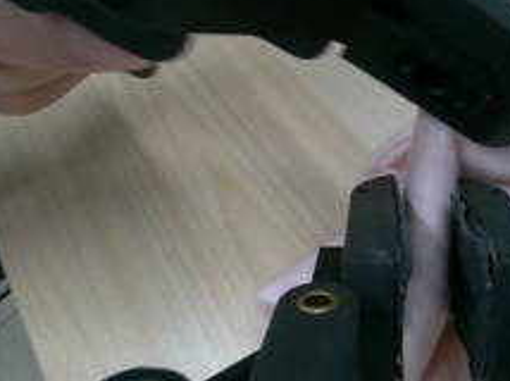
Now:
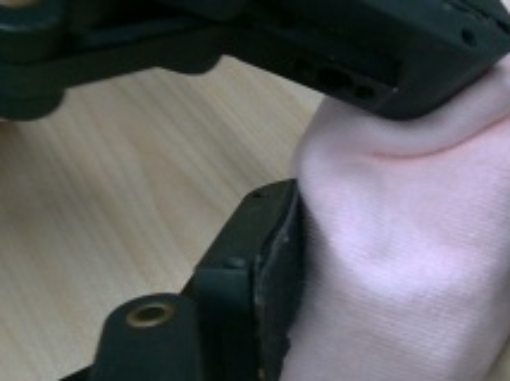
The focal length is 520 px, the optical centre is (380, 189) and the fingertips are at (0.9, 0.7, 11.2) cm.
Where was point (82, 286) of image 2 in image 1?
[153, 294]
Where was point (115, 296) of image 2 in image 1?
[185, 304]
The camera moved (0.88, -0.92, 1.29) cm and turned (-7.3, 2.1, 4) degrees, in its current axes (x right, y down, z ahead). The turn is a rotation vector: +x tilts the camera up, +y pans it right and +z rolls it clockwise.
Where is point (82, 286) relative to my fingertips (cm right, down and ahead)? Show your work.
Match in image 1: (153, 294)
Lens distortion: small
Without the rotation = (153, 294) rotated by (7.3, -2.1, -4) degrees = (140, 244)
Disparity in x = 140 - 82 = 58 px
Pixels from centre = 140 - 380 = -240 px
Depth = (focal length * move right - pixels from centre * move ahead) / disparity = (520 * 0.88 - (-240) * 1.29) / 58 = (457.6 - (-309.6)) / 58 = 767.2 / 58 = 13.2 cm
Right of the camera = (x - centre x) * depth / focal length = (82 - 380) * 13.2 / 520 = -7.6 cm
Down from the camera = (y - centre y) * depth / focal length = (286 - 189) * 13.2 / 520 = 2.5 cm
From the fingertips = (right, down, depth) - fingertips = (-7.6, 2.5, 13.2) - (0.9, 0.7, 11.2) = (-8.5, 1.8, 2.0) cm
Between the fingers? no
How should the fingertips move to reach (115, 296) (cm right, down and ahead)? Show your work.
Match in image 1: (185, 304)
Lens distortion: small
Without the rotation = (185, 304) rotated by (7.3, -2.1, -4) degrees = (174, 251)
Disparity in x = 174 - 115 = 59 px
Pixels from centre = 174 - 380 = -206 px
Depth = (focal length * move right - pixels from centre * move ahead) / disparity = (520 * 0.88 - (-206) * 1.29) / 59 = (457.6 - (-265.74)) / 59 = 723.34 / 59 = 12.3 cm
Right of the camera = (x - centre x) * depth / focal length = (115 - 380) * 12.3 / 520 = -6.3 cm
Down from the camera = (y - centre y) * depth / focal length = (296 - 189) * 12.3 / 520 = 2.5 cm
From the fingertips = (right, down, depth) - fingertips = (-6.3, 2.5, 12.3) - (0.9, 0.7, 11.2) = (-7.2, 1.8, 1.1) cm
Between the fingers? no
